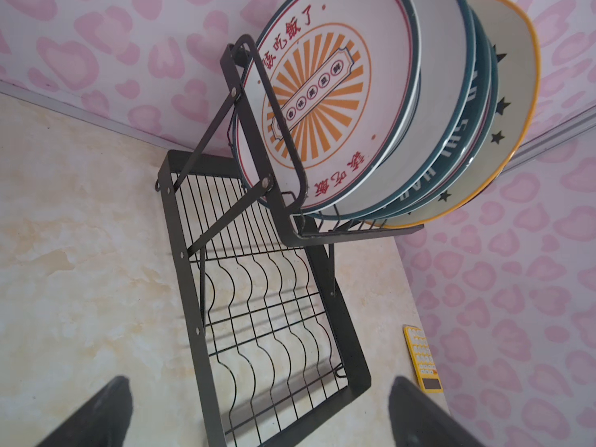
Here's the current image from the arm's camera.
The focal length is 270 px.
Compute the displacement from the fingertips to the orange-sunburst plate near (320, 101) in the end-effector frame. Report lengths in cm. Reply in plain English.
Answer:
Should be 5.7 cm to the right, 8.2 cm up and 19.1 cm forward.
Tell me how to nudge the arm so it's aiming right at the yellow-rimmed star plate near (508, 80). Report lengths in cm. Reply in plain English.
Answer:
It needs 21.5 cm to the right and 9.7 cm up.
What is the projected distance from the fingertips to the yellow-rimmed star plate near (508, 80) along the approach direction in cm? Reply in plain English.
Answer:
Looks like 19.4 cm.
